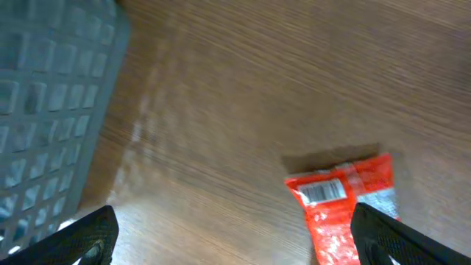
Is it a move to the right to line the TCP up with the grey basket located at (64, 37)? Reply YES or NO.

NO.

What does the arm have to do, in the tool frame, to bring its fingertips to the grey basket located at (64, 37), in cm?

Left 15 cm, then up 6 cm, then forward 14 cm.

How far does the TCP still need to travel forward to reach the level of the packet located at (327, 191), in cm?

13 cm.

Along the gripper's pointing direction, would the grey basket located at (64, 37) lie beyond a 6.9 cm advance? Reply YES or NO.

YES.

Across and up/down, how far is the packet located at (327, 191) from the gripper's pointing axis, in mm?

Right 97 mm, then down 93 mm.

